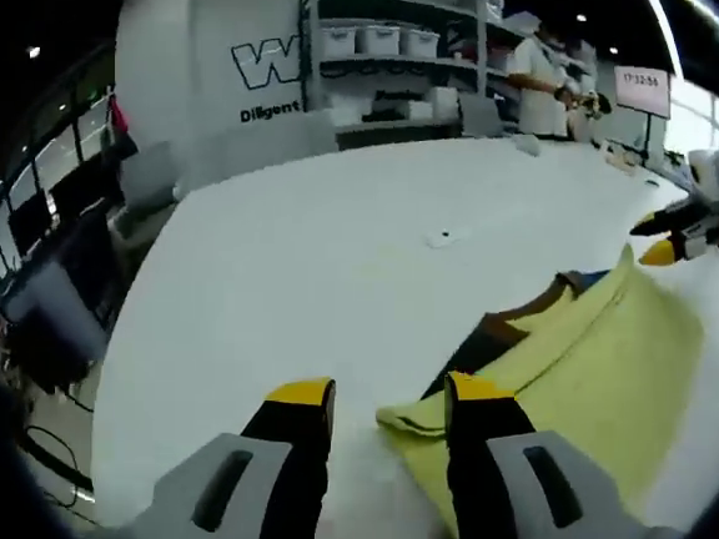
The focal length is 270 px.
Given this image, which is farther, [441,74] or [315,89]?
[441,74]

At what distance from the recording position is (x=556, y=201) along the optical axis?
40.5 cm

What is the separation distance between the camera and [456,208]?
39.4cm

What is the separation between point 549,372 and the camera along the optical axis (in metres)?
0.155

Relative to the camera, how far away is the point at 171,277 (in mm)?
324

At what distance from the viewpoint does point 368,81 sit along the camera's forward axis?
6.917ft

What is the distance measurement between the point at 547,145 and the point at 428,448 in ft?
4.382

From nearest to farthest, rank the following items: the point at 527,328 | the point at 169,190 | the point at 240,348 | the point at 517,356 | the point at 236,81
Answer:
the point at 517,356, the point at 527,328, the point at 240,348, the point at 169,190, the point at 236,81

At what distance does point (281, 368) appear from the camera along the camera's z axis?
7.90 inches

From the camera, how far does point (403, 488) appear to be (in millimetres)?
118

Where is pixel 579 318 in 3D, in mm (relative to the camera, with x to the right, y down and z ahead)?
(194, 46, 172)

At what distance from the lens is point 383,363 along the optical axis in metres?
0.196

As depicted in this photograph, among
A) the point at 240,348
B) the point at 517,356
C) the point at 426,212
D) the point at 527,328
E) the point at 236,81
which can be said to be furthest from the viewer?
the point at 236,81

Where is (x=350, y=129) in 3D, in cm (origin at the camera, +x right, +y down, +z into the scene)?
(-8.3, -100.9, 172.5)

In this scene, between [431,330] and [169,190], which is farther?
[169,190]

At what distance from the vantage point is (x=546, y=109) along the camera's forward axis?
3.321ft

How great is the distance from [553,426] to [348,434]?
142 mm

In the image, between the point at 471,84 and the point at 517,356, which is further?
the point at 471,84

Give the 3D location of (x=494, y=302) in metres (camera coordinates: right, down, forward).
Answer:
(0.129, 0.033, 0.229)

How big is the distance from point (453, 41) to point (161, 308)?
3.437 metres

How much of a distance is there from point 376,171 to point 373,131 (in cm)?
199.4

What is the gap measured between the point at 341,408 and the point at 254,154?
33.79 inches

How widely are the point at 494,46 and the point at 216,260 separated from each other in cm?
361.0
